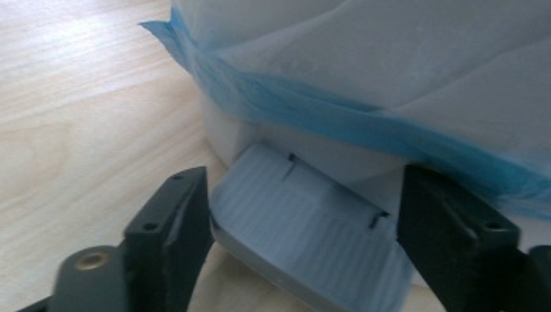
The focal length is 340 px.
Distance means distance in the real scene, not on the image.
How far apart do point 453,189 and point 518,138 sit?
0.02 m

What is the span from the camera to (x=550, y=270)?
6.1cm

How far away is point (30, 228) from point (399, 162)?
0.432 ft

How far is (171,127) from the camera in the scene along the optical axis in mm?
167

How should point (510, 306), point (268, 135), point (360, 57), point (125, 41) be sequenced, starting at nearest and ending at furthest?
point (510, 306)
point (360, 57)
point (268, 135)
point (125, 41)

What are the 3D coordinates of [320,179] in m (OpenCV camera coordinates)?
(0.015, 0.008, 0.114)

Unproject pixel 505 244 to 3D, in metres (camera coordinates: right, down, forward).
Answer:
(0.045, 0.017, 0.066)

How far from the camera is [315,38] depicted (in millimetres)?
90

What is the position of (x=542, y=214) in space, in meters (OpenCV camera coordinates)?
(0.063, 0.014, 0.081)

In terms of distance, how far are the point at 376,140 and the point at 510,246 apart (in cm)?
3.8

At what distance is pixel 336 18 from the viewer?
0.07 m

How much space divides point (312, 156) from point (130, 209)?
0.08m

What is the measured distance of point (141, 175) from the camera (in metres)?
0.15

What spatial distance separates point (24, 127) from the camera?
0.15 m

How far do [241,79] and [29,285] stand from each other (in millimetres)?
103

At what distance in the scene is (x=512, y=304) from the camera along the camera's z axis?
0.07 m

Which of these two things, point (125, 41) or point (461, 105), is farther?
point (125, 41)

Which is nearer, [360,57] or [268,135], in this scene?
[360,57]

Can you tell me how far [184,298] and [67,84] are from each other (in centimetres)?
13.8

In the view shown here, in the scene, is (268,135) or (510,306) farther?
(268,135)

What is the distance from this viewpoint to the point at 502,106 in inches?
3.21

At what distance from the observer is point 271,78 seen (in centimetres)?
9.8

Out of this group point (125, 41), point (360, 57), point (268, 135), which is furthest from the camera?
point (125, 41)
